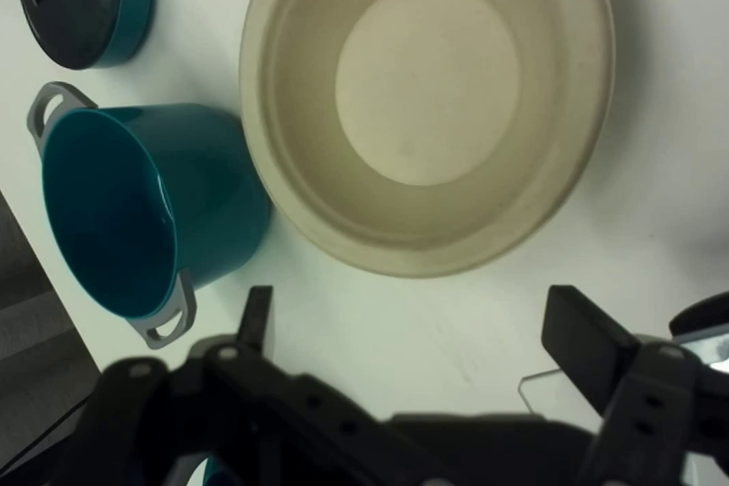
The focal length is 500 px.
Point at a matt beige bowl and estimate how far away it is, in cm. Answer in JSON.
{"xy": [426, 96], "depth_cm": 22.7}
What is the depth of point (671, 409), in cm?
8.8
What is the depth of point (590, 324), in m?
0.13
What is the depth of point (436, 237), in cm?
20.7
